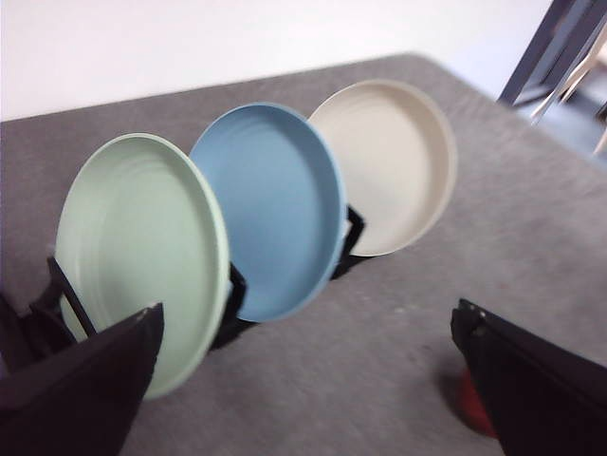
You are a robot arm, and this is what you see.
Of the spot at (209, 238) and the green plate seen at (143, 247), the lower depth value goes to the spot at (209, 238).
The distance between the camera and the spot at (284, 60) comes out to 81.0 cm.
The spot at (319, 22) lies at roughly 80.0 cm from the camera.
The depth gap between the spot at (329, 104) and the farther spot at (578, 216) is 18.4 cm.
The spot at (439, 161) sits 46.3 cm from the camera.
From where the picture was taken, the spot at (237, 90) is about 75.0 cm away.
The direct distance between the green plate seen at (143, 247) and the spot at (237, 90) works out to 46.1 cm.
